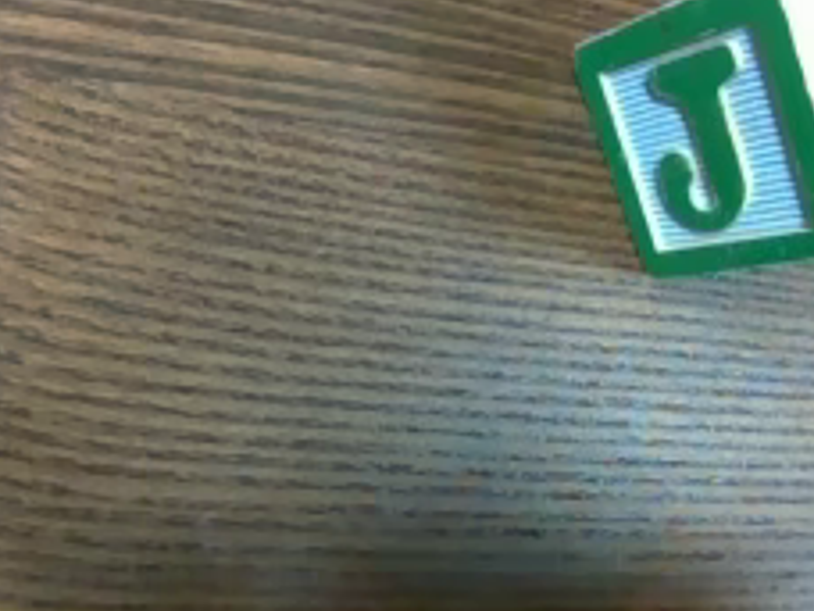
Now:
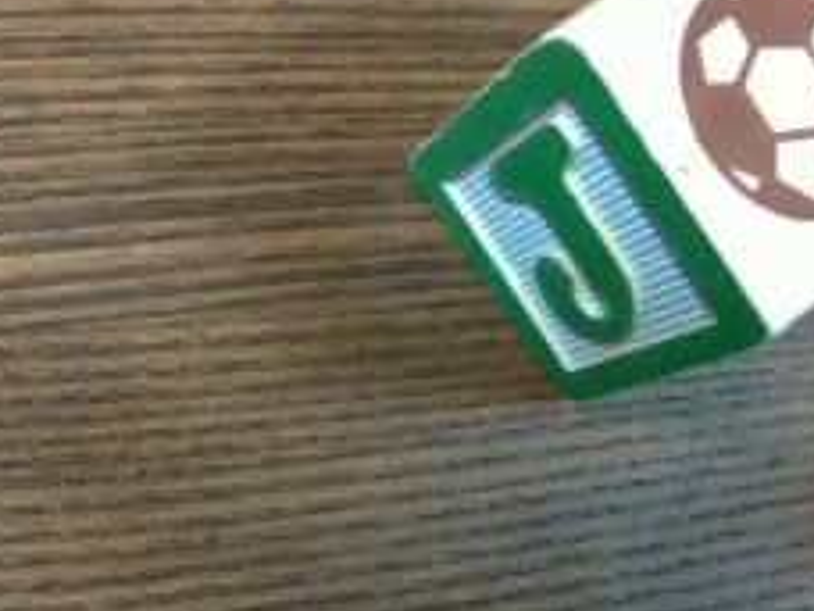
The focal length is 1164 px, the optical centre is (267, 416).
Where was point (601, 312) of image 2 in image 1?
[709, 207]
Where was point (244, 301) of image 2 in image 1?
[427, 134]
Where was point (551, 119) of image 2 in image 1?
[726, 40]
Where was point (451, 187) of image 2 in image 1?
[605, 79]
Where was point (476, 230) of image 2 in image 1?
[615, 119]
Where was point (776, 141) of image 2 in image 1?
out of view
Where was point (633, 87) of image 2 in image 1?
[806, 30]
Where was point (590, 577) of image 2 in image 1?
[633, 419]
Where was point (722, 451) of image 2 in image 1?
[747, 345]
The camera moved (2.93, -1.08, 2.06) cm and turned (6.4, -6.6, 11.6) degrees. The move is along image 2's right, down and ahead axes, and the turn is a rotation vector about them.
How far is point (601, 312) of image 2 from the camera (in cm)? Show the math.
Same point in image 1: (709, 207)
Lens distortion: small
With the camera's turn undone = (709, 207) rotated by (-6.4, 6.6, -11.6) degrees = (819, 231)
Shift in x = 819 − 601 = 218 px
Pixels from centre = 819 − 267 = 552 px
Depth = (focal length × move right − pixels from centre × move ahead) / shift = (1164 × 2.93 − 552 × 2.06) / 218 = (3410.52 − 1137.12) / 218 = 2273.4 / 218 = 10.4 cm
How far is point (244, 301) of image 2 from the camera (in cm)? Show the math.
Same point in image 1: (427, 134)
Lens distortion: small
With the camera's turn undone = (427, 134) rotated by (-6.4, 6.6, -11.6) degrees = (513, 224)
Shift in x = 513 − 244 = 269 px
Pixels from centre = 513 − 267 = 246 px
Depth = (focal length × move right − pixels from centre × move ahead) / shift = (1164 × 2.93 − 246 × 2.06) / 269 = (3410.52 − 506.76) / 269 = 2903.76 / 269 = 10.8 cm
